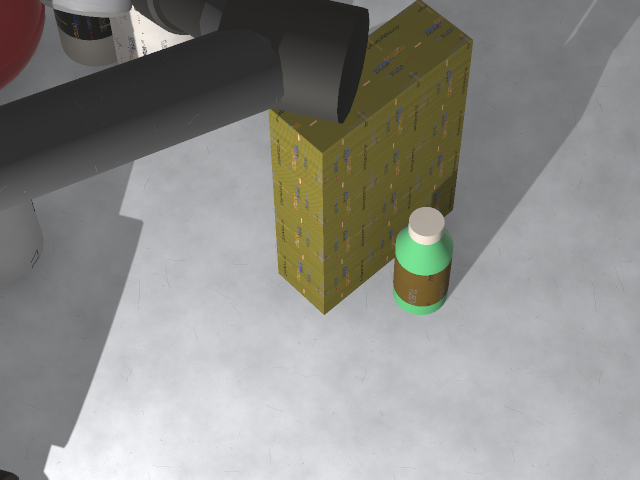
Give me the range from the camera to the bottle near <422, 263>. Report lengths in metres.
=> 1.25 m
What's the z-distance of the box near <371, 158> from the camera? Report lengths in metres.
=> 1.18 m
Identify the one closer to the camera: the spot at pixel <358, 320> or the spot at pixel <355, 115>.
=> The spot at pixel <355, 115>
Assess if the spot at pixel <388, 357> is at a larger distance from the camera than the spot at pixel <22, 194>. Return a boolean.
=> True
